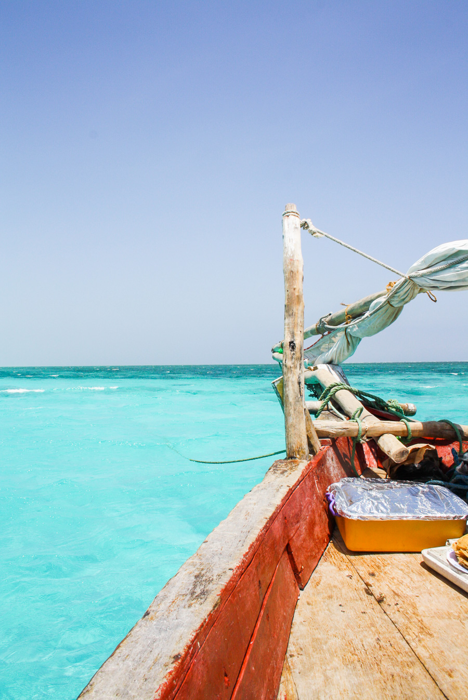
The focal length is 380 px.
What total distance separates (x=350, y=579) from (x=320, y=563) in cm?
24

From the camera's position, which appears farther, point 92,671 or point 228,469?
point 228,469

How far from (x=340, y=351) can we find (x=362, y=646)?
14.9 feet

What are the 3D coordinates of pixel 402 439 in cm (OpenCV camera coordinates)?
(180, 95, 404)

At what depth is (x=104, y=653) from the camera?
142 inches

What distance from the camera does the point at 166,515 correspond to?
6.57 metres

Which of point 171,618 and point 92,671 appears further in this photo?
point 92,671

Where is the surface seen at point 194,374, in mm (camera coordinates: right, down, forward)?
(-5658, 3560, 54594)

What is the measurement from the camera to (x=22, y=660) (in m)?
3.51

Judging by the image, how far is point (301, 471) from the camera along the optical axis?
106 inches

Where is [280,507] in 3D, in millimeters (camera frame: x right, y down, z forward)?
(260, 882, 2117)

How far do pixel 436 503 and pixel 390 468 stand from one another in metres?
1.43

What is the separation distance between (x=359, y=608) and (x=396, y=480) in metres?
1.72

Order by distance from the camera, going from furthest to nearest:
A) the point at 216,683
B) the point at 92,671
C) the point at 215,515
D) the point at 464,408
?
the point at 464,408 → the point at 215,515 → the point at 92,671 → the point at 216,683

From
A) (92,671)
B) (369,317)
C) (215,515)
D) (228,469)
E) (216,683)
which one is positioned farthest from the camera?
(228,469)

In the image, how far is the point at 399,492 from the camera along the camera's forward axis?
9.11ft

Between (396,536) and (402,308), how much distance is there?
9.68ft

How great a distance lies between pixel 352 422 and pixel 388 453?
0.44m

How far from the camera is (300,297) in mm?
3383

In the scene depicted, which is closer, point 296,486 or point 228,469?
point 296,486

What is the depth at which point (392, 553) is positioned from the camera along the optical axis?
8.67 feet

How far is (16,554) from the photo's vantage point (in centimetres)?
533

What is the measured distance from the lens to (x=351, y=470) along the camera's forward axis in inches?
153
